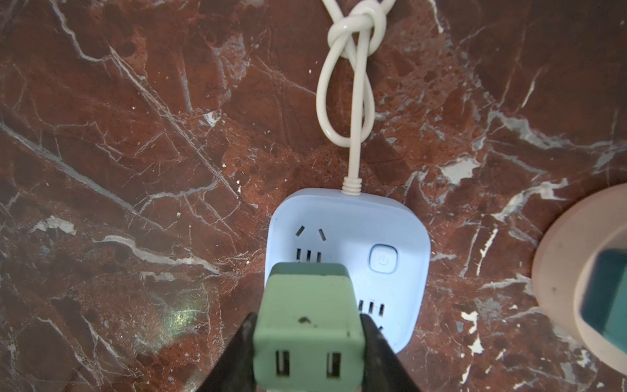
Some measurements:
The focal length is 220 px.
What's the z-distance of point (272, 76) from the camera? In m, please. The camera is 0.15 m from point (272, 76).
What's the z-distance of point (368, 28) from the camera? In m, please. The camera is 0.12 m from point (368, 28).
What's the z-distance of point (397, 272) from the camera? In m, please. The camera is 0.13 m from point (397, 272).
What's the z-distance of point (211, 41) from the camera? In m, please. The camera is 0.15 m from point (211, 41).
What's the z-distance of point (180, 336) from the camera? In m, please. The camera is 0.21 m from point (180, 336).
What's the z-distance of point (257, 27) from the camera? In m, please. The camera is 0.15 m from point (257, 27).
